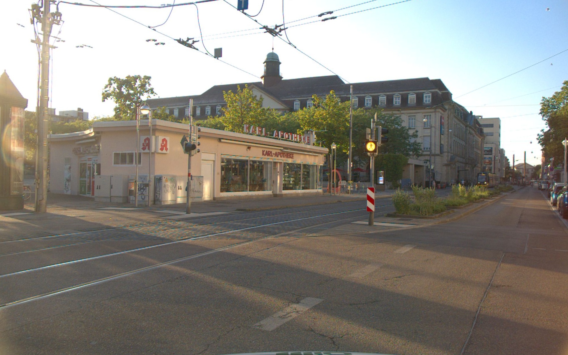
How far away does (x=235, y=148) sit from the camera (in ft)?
99.4

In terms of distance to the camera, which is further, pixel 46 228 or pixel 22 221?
pixel 22 221

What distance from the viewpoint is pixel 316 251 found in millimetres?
9347

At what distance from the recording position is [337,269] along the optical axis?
760 centimetres

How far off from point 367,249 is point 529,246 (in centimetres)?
417

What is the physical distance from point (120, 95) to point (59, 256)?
117ft

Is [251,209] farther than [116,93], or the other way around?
[116,93]

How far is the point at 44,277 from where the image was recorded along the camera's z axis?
21.4ft

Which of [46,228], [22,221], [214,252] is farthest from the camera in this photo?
[22,221]

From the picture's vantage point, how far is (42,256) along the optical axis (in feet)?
26.4

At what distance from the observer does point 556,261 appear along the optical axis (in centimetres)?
910

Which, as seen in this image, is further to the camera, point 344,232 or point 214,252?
point 344,232

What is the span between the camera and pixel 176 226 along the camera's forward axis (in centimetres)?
1328

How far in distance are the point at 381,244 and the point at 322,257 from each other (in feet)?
7.99

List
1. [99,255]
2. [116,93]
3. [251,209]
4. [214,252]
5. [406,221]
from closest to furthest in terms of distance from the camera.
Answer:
[99,255]
[214,252]
[406,221]
[251,209]
[116,93]

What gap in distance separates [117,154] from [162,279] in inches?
806

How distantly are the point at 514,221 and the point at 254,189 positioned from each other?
718 inches

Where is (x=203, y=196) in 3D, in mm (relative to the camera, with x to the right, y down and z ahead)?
(-4801, 1201, 26988)

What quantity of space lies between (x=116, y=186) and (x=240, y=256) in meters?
18.0

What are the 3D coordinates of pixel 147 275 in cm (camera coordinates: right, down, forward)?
(-196, 134, 665)

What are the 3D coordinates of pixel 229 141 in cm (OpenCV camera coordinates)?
(-368, -194, 2967)

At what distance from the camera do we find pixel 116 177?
24626 mm

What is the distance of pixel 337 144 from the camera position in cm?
5036
